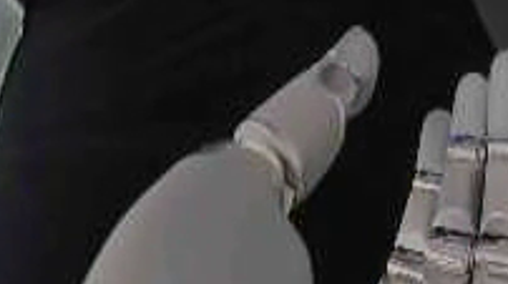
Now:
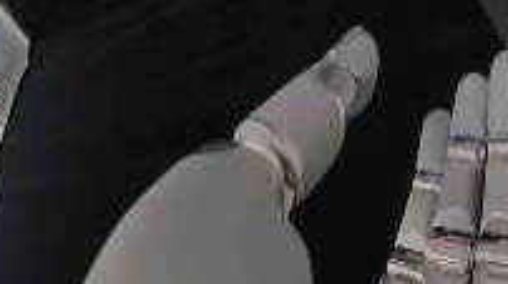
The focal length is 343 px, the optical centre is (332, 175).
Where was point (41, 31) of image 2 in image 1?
[36, 1]
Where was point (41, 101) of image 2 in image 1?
[36, 71]
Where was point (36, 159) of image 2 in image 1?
[30, 128]
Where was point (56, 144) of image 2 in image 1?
[50, 113]
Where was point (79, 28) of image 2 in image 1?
out of view
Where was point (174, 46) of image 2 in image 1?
[169, 19]
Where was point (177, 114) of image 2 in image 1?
[170, 86]
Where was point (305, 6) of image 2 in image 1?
out of view
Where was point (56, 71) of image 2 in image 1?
[52, 41]
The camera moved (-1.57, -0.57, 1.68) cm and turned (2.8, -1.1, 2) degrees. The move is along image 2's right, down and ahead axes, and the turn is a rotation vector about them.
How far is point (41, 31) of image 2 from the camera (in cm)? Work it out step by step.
Match in image 1: (36, 1)
Lens distortion: too large to triangulate
Depth by eye ≈ 138.1 cm
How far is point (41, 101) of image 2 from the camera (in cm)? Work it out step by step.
Match in image 1: (36, 71)
Lens distortion: too large to triangulate
Depth by eye ≈ 118.0 cm
